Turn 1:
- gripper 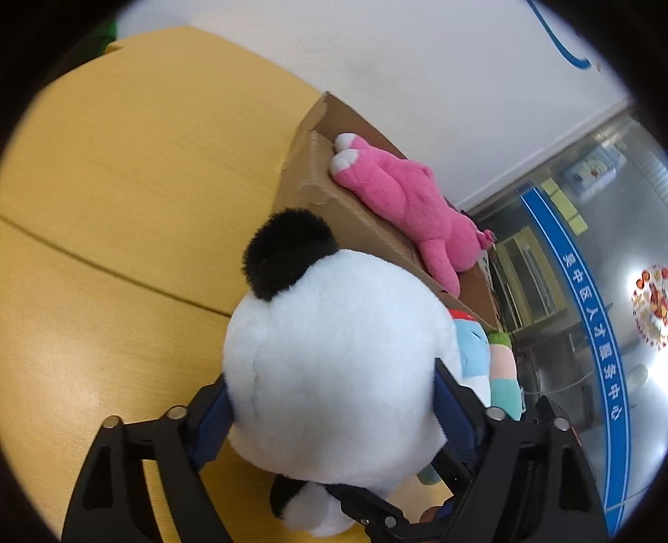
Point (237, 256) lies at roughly 19.3 cm from the camera.
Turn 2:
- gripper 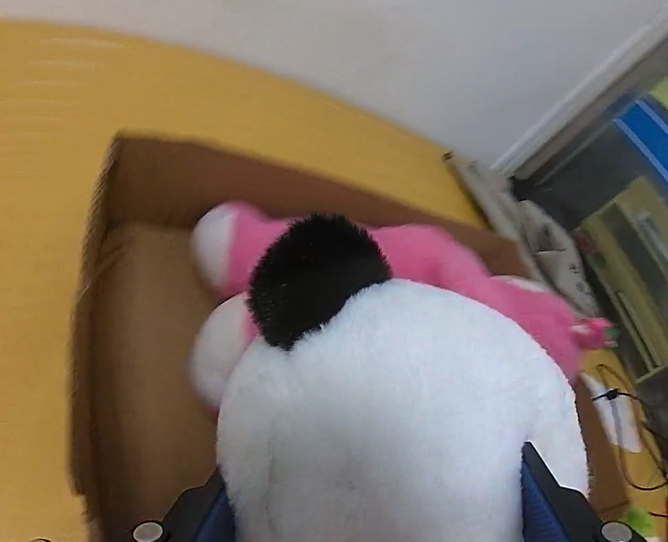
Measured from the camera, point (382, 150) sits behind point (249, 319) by 42.5 cm.
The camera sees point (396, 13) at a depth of 56.8 cm.
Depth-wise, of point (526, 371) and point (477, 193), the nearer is point (526, 371).
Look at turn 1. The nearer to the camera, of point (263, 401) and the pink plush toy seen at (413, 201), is point (263, 401).
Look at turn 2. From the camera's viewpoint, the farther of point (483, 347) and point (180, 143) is point (180, 143).
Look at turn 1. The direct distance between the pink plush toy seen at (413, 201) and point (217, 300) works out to 31.4 cm.
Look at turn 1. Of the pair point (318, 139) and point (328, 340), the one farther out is point (318, 139).
